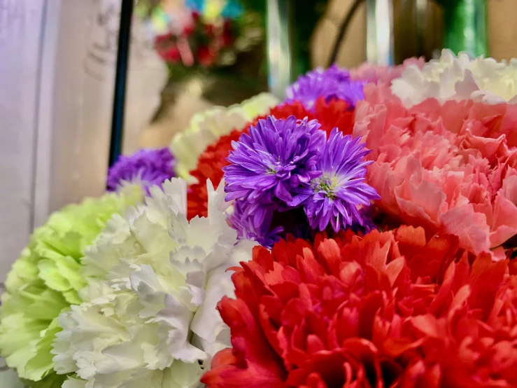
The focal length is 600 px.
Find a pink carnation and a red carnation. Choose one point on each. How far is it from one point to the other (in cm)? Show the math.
Pink carnation: at (383, 71), depth ≈ 31.2 cm
Red carnation: at (224, 145), depth ≈ 27.0 cm
Offset across the image ≈ 9.0 cm
Depth offset = 31.2 − 27.0 = 4.2 cm
Straight-line distance = √(offset across the image² + depth offset²) = √(9.0² + 4.2²) = 9.9 cm
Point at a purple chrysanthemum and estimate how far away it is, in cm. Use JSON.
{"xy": [273, 164], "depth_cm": 21.2}
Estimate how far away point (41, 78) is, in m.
0.32
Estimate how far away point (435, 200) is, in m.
0.21
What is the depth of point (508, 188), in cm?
21.6
